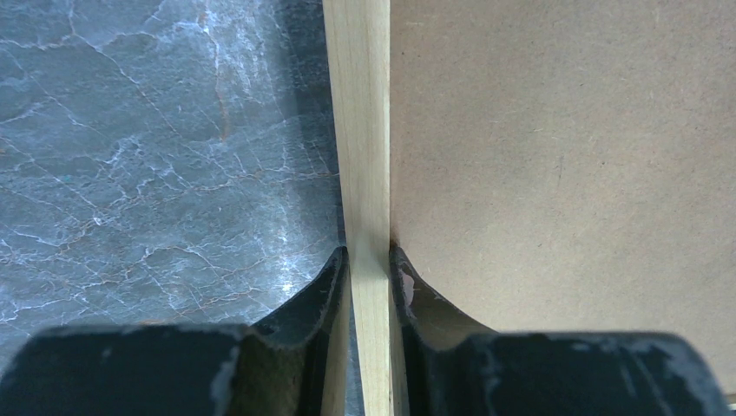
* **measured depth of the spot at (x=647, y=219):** 16.0 centimetres
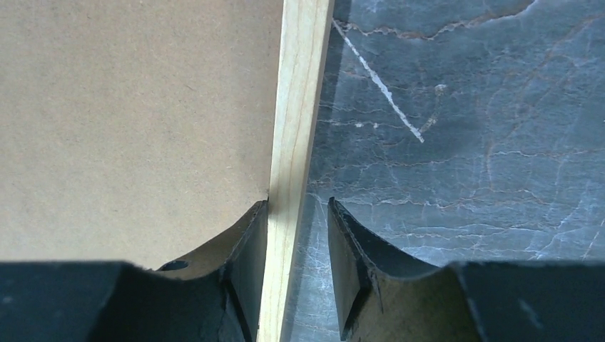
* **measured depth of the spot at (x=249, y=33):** 11.7 centimetres
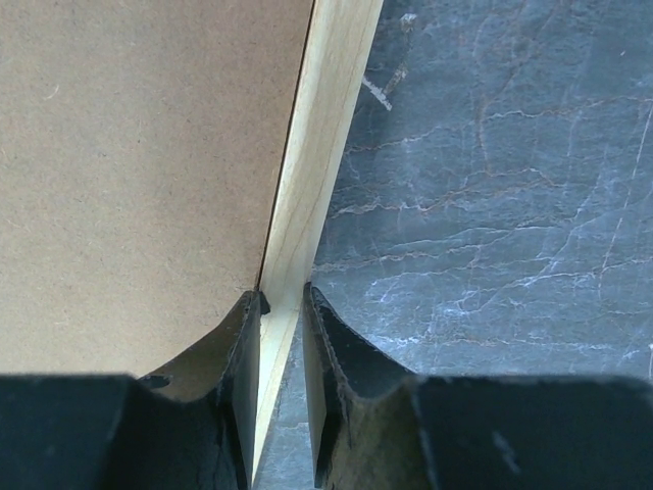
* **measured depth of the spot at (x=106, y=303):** 15.6 centimetres
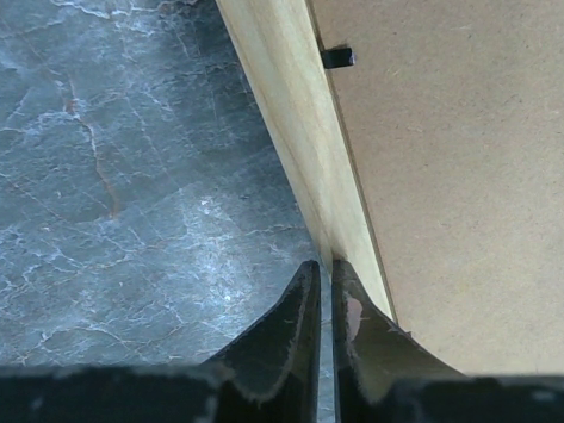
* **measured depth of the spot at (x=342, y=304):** 10.5 centimetres
